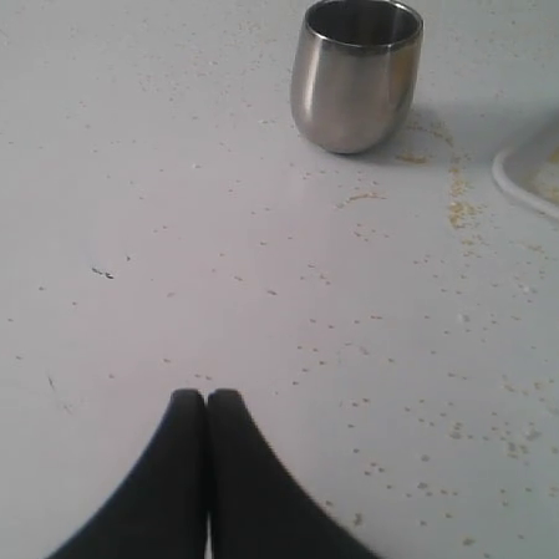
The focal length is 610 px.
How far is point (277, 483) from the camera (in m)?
0.083
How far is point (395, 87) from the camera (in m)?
0.352
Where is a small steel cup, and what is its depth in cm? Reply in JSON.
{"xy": [356, 61], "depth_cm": 33.8}
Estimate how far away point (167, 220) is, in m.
0.355
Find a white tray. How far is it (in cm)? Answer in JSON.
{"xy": [544, 171], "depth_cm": 37.3}
